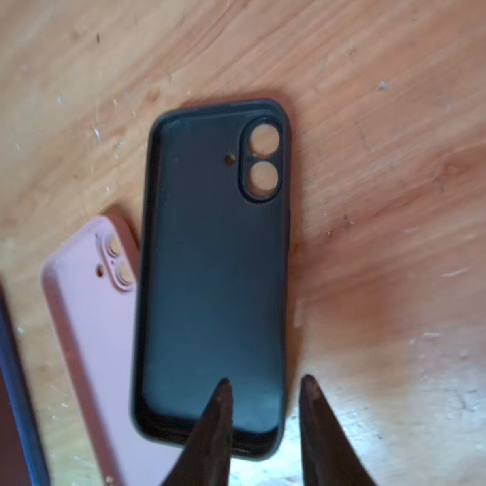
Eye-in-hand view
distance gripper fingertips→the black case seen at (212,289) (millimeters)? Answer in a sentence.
The distance separating the black case seen at (212,289) from the fingertips is 57mm.
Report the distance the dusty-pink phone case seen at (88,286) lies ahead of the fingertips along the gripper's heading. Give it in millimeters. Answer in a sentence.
The dusty-pink phone case seen at (88,286) lies ahead of the gripper tips, along the gripper axis, by 76mm.
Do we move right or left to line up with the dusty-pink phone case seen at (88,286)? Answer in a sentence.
Relative to the end effector, the dusty-pink phone case seen at (88,286) falls on the left.
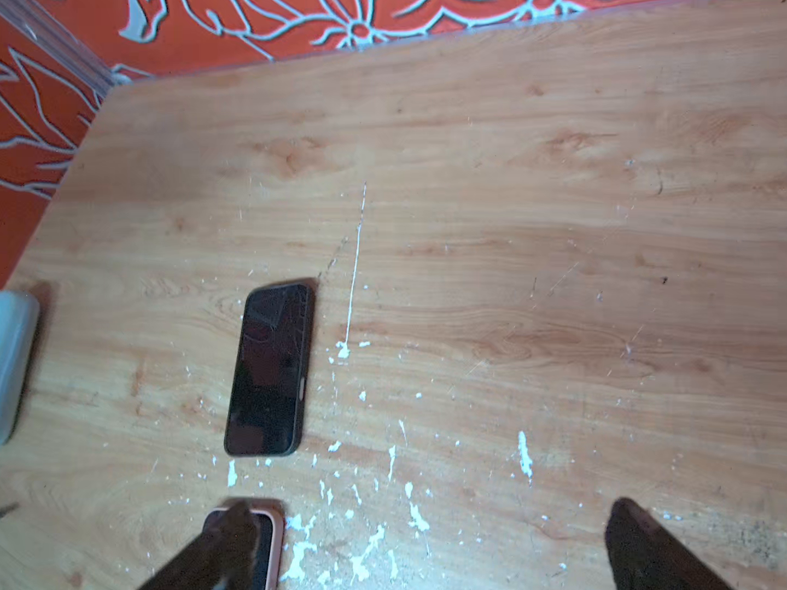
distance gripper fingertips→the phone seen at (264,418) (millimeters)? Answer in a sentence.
The distance separating the phone seen at (264,418) from the fingertips is 278mm.
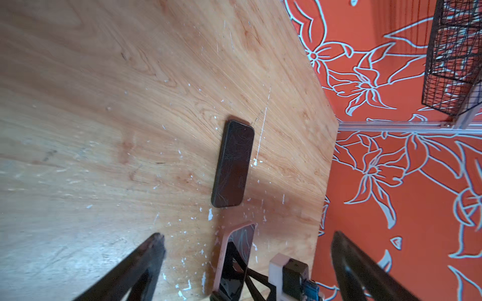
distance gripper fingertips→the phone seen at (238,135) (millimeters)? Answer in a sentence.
The distance separating the phone seen at (238,135) from the fingertips is 233mm.
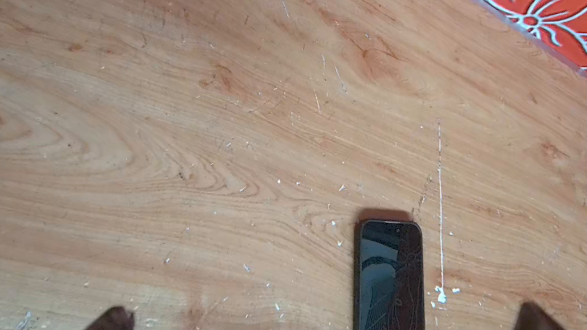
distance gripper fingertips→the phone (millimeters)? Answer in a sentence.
The distance separating the phone from the fingertips is 290mm.
